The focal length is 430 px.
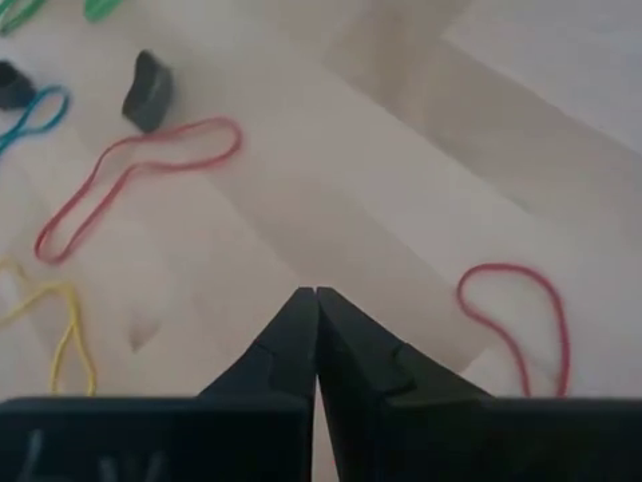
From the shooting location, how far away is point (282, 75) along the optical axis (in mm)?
254

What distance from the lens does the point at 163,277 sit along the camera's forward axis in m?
0.234

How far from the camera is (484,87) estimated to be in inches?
8.65

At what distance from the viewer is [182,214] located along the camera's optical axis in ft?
0.798

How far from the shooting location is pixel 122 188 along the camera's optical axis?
10.26 inches

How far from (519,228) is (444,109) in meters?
0.070

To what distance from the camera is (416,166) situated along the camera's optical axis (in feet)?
0.710

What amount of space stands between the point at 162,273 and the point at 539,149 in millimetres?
198

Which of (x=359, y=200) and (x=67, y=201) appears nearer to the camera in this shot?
(x=359, y=200)

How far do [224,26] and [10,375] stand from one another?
25.8 centimetres

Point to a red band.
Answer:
(526, 328)

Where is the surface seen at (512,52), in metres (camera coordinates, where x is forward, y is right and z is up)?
(0.222, 0.094, 0.092)

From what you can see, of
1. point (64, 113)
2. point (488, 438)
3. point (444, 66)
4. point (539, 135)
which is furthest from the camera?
point (64, 113)

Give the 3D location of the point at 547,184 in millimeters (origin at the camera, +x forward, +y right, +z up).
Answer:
(199, 98, 25)

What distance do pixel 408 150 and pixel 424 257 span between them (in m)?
0.055

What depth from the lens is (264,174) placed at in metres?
0.237

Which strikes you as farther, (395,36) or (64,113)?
(64,113)

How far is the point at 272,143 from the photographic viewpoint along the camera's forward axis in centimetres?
24.2
